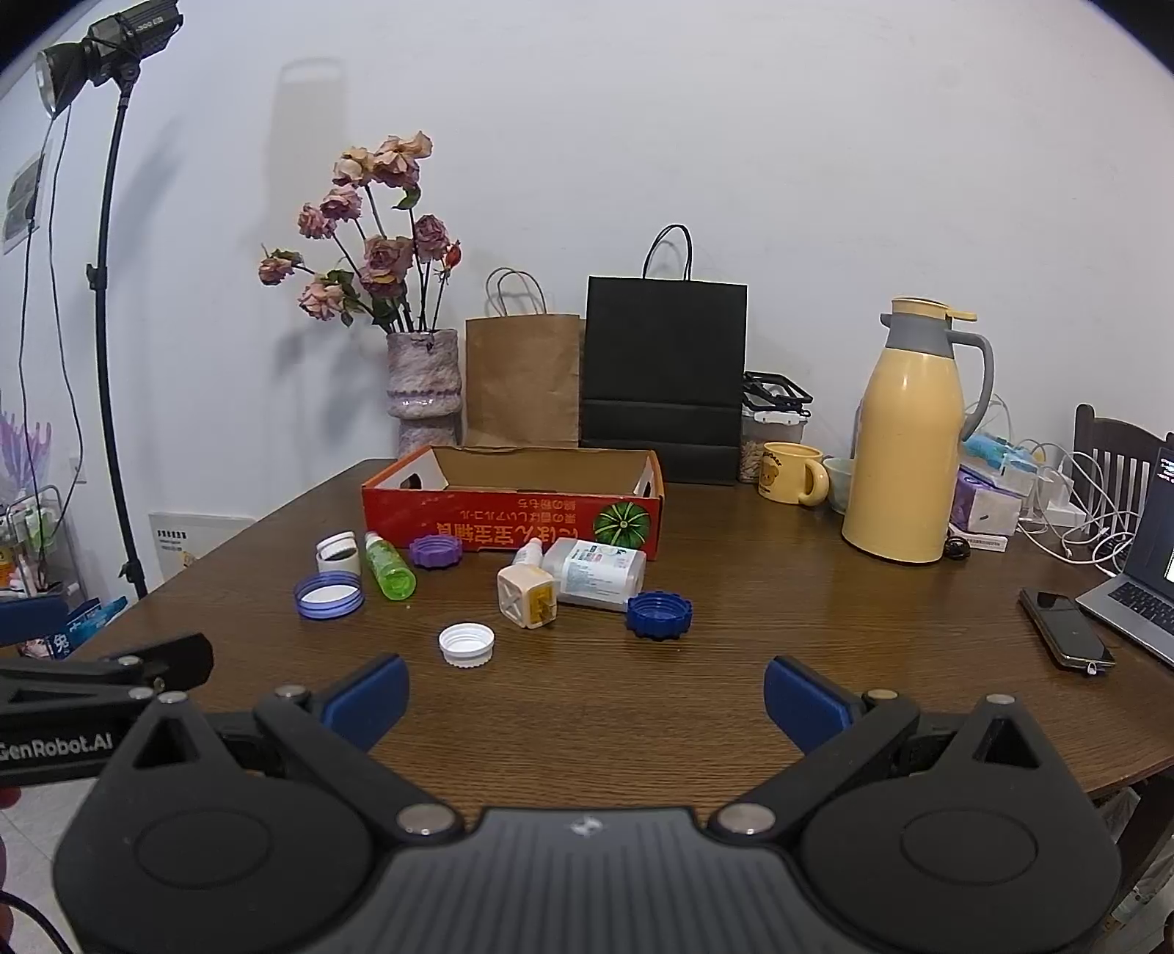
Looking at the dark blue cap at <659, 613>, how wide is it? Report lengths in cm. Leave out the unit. 5.3
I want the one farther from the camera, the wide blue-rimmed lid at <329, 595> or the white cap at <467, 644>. wide blue-rimmed lid
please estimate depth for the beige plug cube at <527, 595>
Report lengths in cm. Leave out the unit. 42.6
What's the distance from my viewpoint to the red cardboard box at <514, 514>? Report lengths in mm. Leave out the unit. 562
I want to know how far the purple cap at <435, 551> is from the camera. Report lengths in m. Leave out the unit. 0.531
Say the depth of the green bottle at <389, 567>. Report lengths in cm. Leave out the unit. 47.4
